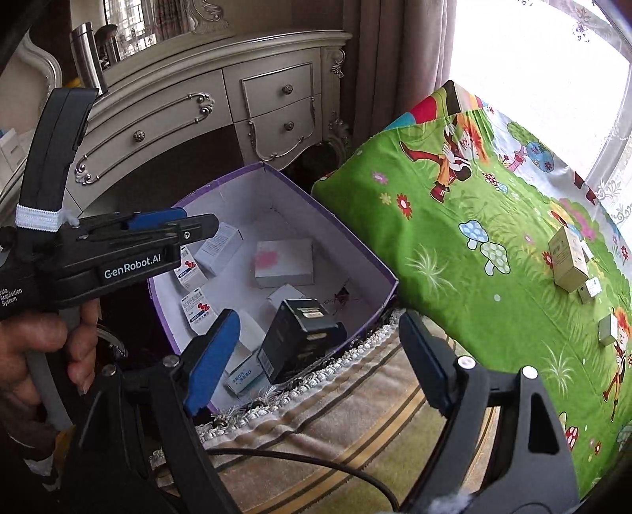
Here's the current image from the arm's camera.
<question>depth from camera for the green cartoon bedspread @ column 454, row 245</question>
<answer>28.5 centimeters</answer>
<question>depth from camera for the cream carved dresser @ column 221, row 103</question>
<answer>45.6 centimeters</answer>
<question>depth from camera for the striped cushion @ column 348, row 415</question>
<answer>12.6 centimeters</answer>
